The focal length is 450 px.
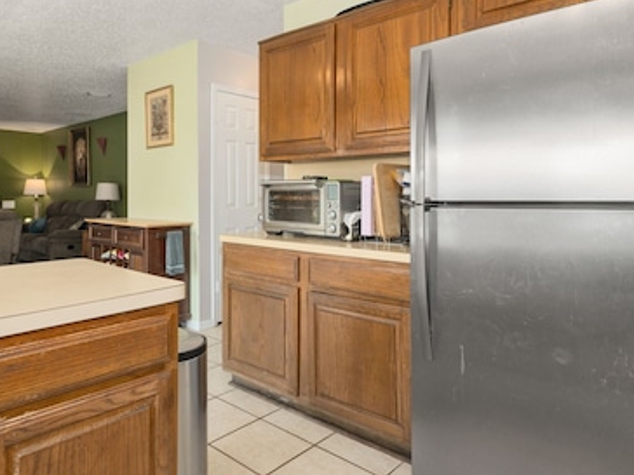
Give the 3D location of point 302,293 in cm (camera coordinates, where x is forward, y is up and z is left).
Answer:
(228, -27, 9)

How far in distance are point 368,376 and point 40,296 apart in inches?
58.7

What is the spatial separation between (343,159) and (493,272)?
1.47 metres

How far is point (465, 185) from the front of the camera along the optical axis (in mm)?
1527

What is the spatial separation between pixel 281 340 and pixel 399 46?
1.58 m

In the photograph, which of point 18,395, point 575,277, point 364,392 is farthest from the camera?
point 364,392

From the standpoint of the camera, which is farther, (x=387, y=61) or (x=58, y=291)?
(x=387, y=61)

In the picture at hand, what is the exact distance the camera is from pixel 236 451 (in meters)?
2.07

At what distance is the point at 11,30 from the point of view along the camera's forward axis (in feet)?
10.3

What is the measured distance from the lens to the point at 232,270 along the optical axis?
2570mm

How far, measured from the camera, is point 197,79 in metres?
3.68

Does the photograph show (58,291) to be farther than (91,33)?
No

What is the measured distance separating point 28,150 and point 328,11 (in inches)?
308

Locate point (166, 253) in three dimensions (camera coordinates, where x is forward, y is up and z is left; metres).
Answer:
(3.64, -0.13, 1.27)

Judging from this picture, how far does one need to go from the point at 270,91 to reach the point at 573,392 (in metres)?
2.10

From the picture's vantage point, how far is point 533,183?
1426 mm

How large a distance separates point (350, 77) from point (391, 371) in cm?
145

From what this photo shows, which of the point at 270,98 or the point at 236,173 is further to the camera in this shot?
the point at 236,173

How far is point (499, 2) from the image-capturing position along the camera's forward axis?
1932 mm

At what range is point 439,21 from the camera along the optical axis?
6.80ft

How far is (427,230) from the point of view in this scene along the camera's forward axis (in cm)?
160

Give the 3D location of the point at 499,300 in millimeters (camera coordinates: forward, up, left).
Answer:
(1498, -180, -533)

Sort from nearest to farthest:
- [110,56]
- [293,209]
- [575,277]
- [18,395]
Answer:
1. [18,395]
2. [575,277]
3. [293,209]
4. [110,56]
